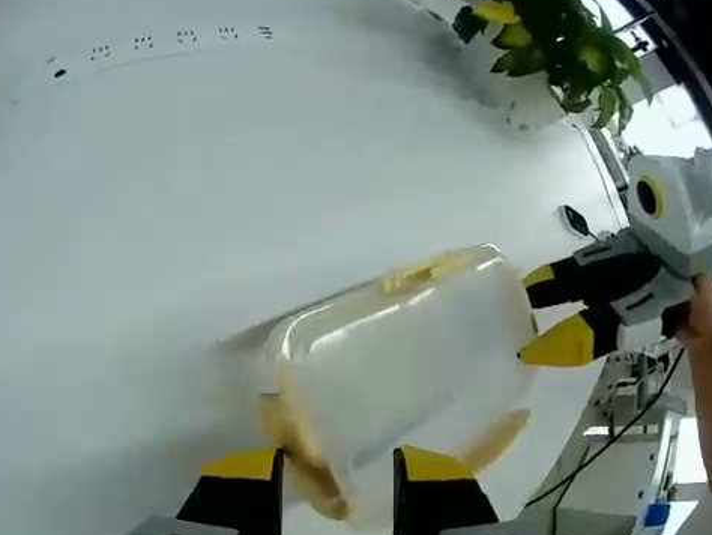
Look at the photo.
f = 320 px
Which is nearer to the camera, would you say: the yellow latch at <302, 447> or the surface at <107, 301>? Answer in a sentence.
For the yellow latch at <302, 447> versus the surface at <107, 301>, closer to the camera is the yellow latch at <302, 447>.

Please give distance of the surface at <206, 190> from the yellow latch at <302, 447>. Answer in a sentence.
The vector from the surface at <206, 190> to the yellow latch at <302, 447> has a length of 0.165 m.

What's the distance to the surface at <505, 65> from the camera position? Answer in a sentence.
Seen from the camera, the surface at <505, 65> lies at a depth of 0.350 m.

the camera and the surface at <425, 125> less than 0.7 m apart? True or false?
True

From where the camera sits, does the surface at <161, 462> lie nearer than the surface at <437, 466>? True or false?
False

